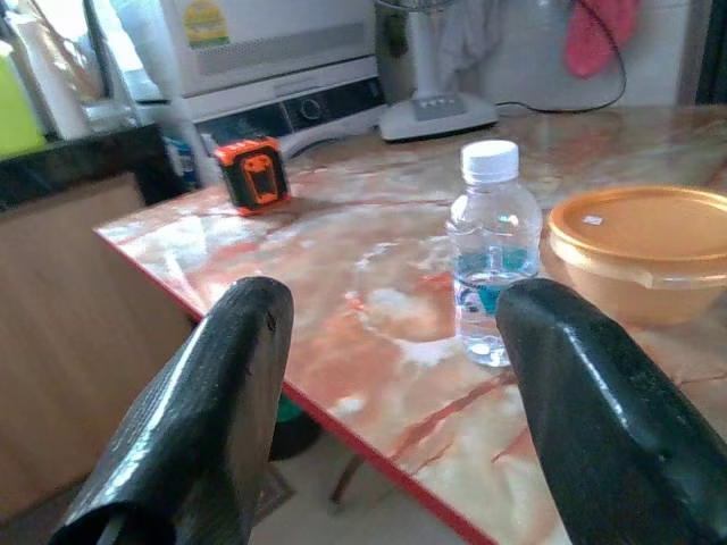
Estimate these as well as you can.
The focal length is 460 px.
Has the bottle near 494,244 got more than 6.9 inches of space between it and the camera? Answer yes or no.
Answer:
Yes
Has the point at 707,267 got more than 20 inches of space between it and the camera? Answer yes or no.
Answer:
No
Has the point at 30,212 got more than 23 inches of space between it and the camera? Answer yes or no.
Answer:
Yes
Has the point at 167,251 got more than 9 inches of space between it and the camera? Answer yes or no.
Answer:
Yes
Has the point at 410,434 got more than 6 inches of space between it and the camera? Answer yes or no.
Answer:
Yes
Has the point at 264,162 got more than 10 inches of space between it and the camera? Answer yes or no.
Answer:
Yes
